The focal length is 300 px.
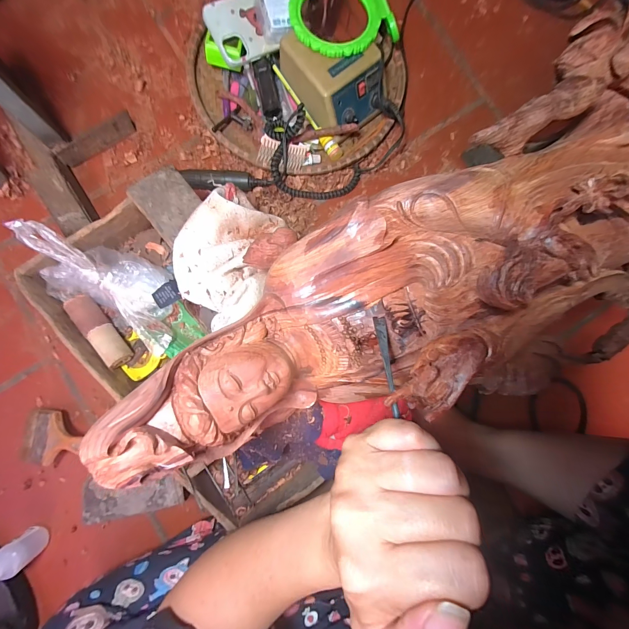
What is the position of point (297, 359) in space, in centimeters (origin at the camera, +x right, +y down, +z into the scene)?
(-1.2, 3.2, 21.3)

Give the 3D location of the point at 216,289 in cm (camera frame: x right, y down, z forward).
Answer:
(-10.0, -2.6, 30.7)

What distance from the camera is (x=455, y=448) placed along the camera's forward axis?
37.6 centimetres

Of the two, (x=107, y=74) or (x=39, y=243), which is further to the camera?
(x=107, y=74)

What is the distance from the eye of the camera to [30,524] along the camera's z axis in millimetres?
413

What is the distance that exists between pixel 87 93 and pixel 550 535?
83.4 cm

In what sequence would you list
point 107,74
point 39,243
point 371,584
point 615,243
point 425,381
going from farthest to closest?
point 107,74 > point 39,243 > point 615,243 > point 425,381 > point 371,584

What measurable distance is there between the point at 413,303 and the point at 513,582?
0.320 metres

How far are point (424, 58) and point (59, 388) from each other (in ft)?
2.567

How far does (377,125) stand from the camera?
0.493 m

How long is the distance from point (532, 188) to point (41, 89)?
0.670 metres

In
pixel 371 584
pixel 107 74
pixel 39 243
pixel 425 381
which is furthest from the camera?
pixel 107 74

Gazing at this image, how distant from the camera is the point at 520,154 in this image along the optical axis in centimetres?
23.3

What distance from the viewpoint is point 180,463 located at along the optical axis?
0.570ft

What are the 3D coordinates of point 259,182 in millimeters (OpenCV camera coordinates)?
(-84, -202, 460)

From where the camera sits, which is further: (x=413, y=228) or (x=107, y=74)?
(x=107, y=74)

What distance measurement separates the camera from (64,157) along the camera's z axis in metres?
0.435

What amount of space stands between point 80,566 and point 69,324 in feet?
1.117

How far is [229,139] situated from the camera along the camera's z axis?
479 millimetres

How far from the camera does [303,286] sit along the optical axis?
20.2 cm

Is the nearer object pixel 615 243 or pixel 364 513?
pixel 364 513

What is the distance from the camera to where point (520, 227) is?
183 mm

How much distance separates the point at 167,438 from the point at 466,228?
222mm
